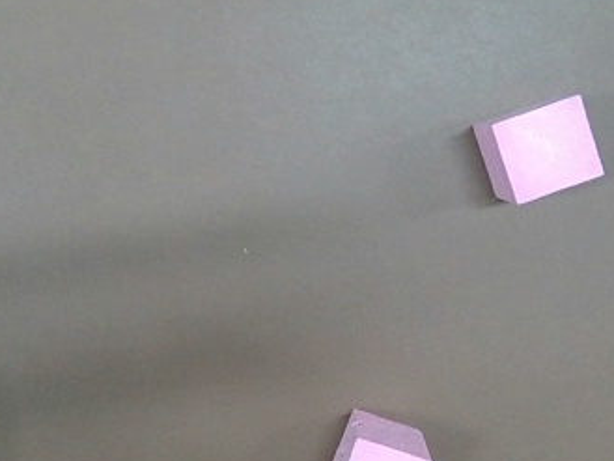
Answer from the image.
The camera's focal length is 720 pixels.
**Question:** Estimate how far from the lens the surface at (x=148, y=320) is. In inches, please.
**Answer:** 22.9 in

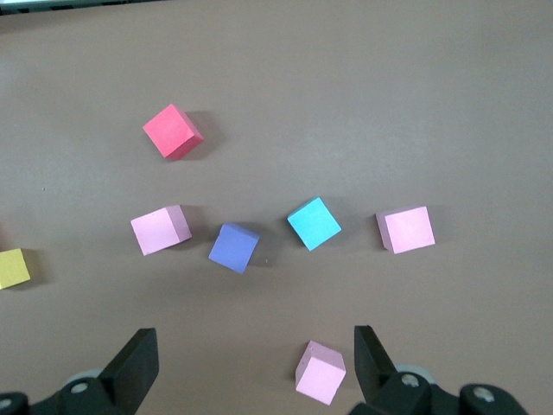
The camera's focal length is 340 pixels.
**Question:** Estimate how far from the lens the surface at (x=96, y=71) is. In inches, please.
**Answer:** 22.5 in

